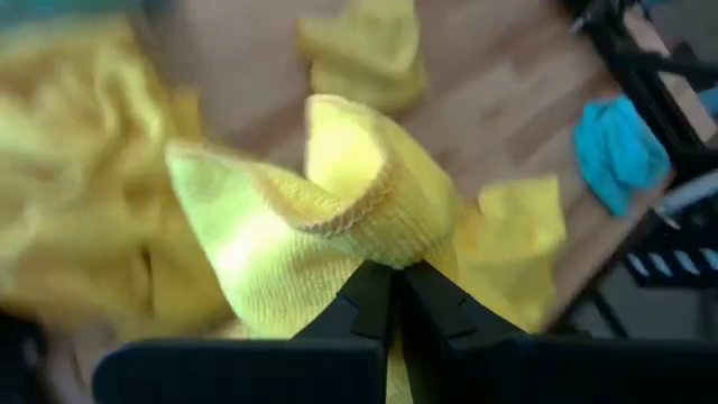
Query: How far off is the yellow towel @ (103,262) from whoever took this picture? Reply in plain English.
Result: Approximately 25 centimeters.
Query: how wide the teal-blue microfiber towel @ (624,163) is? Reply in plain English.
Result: Just about 12 centimeters.
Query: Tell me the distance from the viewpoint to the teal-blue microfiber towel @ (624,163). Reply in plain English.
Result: Looks like 52 centimeters.
